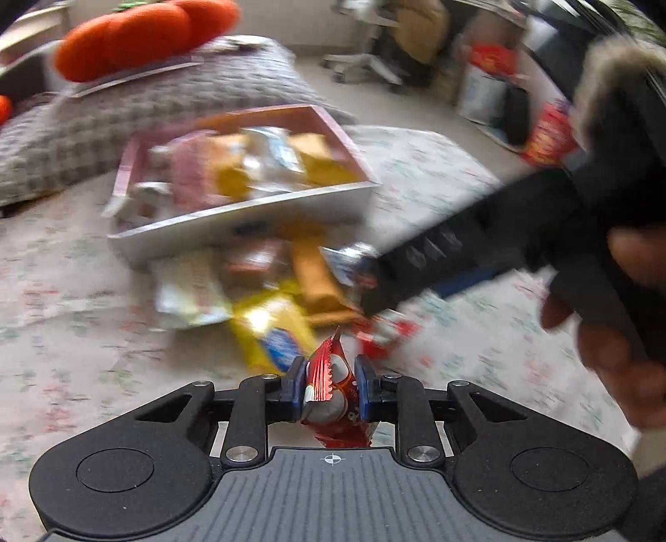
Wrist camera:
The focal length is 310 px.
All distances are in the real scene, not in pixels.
Q1. Calculate the distance from the point at [346, 54] to the point at [118, 290]. Reply in plain English.
A1. Estimated: 242.8 cm.

Q2. From the camera's point of view, which is nearer: the point at [515, 96] or the point at [346, 54]? Reply in plain English.
A2. The nearer one is the point at [515, 96].

Q3. how far is it the point at [151, 488] to the point at [390, 330]
Reply in plain English.
A3. Best guess: 18.8 cm.

Q4. Verify: the point at [151, 488] has smaller depth from the camera than the point at [390, 330]. True or false?
A4. true

Q5. Report the point-to-point distance between the point at [155, 388] and the point at [483, 54]. Reply in plain English.
A5. Somewhere around 185.1 cm.

Q6. Please tell me the depth of the point at [118, 290] as seen from the camera. Reply in plain English.
A6. Close to 23.5 cm.

Q7. Quick sanity check: the point at [155, 388] more than 10 cm out from the camera? True or false?
A7. true

